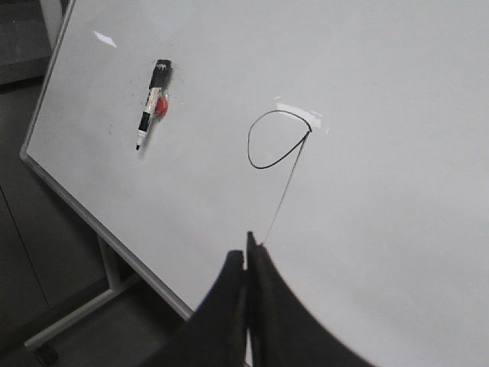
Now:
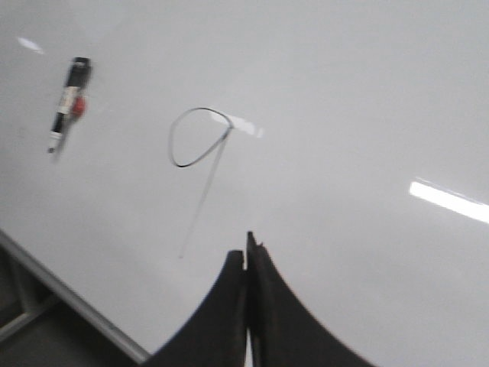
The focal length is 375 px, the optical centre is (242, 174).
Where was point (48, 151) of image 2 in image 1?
[135, 148]
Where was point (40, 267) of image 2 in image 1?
[128, 256]
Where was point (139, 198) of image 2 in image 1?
[218, 197]
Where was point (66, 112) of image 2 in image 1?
[151, 111]
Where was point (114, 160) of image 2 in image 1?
[194, 159]
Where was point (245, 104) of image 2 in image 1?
[327, 105]
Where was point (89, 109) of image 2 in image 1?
[170, 109]
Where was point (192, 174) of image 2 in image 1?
[270, 176]
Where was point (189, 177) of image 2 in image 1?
[267, 178]
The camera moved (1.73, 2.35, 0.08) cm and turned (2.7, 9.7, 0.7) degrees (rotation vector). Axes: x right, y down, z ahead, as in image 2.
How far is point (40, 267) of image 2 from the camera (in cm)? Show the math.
Match in image 1: (128, 256)
Lens distortion: small
Corrected for the turn = (128, 256) rotated by (-2.7, -9.7, -0.7) degrees = (53, 283)
Disparity in y = 283 − 267 = 16 px
Pixels from centre = 283 − 174 = 109 px
Depth = (focal length × move down − pixels from centre × move ahead) / disparity = (375 × 2.35 − 109 × 0.08) / 16 = (881.25 − 8.72) / 16 = 872.53 / 16 = 54.5 cm
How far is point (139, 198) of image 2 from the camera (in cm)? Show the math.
Match in image 1: (218, 197)
Lens distortion: small
Corrected for the turn = (218, 197) rotated by (-2.7, -9.7, -0.7) degrees = (153, 216)
Disparity in y = 216 − 198 = 18 px
Pixels from centre = 216 − 174 = 42 px
Depth = (focal length × move down − pixels from centre × move ahead) / disparity = (375 × 2.35 − 42 × 0.08) / 18 = (881.25 − 3.36) / 18 = 877.89 / 18 = 48.8 cm
